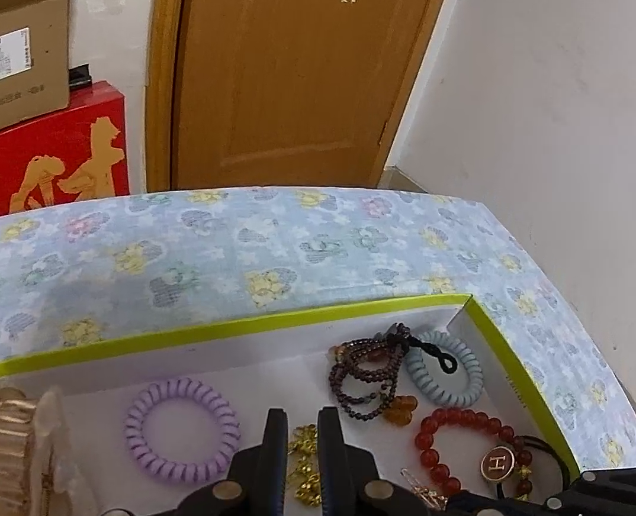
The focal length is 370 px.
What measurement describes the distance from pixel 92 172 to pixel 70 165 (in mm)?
52

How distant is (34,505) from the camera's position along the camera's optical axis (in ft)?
0.219

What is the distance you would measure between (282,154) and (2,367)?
3.308ft

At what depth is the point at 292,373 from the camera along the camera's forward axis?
0.588 feet

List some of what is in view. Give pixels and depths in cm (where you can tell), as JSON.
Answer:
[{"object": "wooden door", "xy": [299, 48], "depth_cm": 83.7}, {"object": "purple coil tie", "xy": [182, 431]}]

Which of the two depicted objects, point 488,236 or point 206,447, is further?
point 488,236

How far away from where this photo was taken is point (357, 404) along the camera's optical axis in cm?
17.2

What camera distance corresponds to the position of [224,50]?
714 millimetres

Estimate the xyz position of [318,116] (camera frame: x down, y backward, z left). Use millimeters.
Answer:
(-429, -1042, -4)

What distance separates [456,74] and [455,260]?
1.134 meters

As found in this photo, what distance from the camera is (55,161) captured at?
50.4 centimetres

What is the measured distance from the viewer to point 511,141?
3.432 ft

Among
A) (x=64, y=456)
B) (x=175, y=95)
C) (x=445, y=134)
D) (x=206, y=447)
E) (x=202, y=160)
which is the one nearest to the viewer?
(x=64, y=456)

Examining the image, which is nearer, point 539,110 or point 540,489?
point 540,489

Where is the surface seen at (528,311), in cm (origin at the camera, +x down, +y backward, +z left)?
(4.0, -28.1, -18.7)

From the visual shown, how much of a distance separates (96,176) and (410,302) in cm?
63.5

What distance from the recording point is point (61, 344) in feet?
0.521

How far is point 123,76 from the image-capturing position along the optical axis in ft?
2.083
